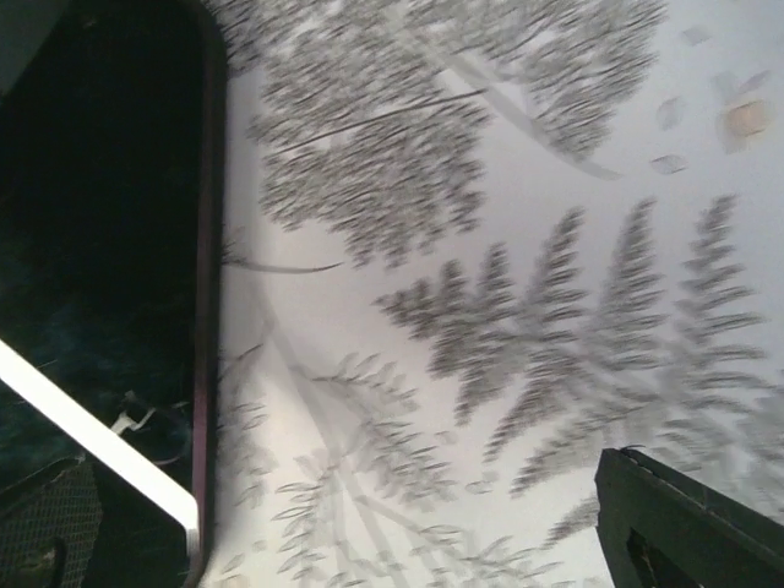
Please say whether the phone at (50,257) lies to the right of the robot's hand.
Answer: no
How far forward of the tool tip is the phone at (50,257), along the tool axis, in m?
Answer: 0.048
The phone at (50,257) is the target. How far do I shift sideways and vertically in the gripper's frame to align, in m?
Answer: 0.075 to the left, 0.025 up
